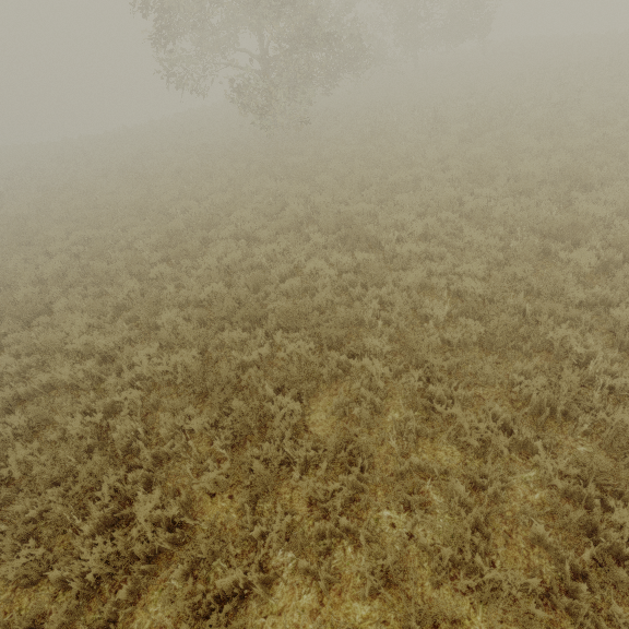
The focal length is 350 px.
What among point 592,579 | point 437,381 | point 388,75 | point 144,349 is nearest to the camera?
point 592,579

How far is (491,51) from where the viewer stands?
87.1 ft

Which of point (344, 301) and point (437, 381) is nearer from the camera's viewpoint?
point (437, 381)

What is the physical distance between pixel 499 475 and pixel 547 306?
9.16ft

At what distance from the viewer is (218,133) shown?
69.0 feet

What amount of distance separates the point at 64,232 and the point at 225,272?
7577mm

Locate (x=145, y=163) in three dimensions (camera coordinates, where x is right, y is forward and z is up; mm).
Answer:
(-9064, 19042, 8152)

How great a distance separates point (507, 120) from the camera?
44.4 ft

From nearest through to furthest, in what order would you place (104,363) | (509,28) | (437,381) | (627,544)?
(627,544) < (437,381) < (104,363) < (509,28)

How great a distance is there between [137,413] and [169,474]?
1394 millimetres

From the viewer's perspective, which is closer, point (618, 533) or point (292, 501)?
point (618, 533)

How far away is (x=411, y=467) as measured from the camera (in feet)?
13.5

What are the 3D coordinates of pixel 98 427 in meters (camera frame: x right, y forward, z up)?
(-3.56, 5.86, -1.87)

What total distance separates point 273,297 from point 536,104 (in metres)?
14.4

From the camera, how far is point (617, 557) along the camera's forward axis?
10.9ft

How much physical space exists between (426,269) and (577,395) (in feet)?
11.8

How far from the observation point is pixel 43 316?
29.6 ft

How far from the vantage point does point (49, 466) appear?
16.7 ft

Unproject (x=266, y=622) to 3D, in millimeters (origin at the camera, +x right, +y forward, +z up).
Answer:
(-468, 3489, -3069)

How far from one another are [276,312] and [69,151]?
28.2 m

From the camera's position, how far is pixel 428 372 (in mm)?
5169

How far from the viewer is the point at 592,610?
10.1ft

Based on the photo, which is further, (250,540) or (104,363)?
(104,363)
